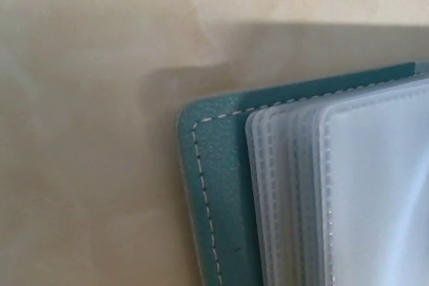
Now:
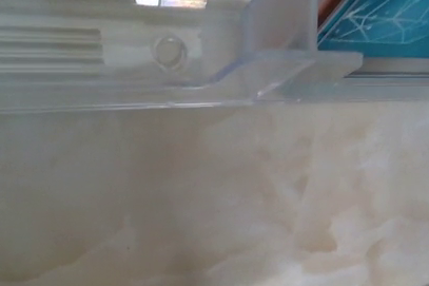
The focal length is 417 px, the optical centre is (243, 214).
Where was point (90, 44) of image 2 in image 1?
out of view
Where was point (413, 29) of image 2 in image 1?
out of view
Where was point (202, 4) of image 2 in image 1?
out of view
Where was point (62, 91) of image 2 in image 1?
out of view
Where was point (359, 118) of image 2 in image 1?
out of view
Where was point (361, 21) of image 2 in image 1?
out of view
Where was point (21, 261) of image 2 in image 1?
out of view
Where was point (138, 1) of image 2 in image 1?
out of view
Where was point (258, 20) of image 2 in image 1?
out of view
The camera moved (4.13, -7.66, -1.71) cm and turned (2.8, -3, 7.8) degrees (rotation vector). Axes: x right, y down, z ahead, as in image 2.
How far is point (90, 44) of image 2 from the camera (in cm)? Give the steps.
In image 1: out of view, so can't triangulate
Depth ≈ 8.7 cm
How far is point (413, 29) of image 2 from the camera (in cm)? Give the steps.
In image 1: out of view, so can't triangulate
Depth ≈ 8.7 cm
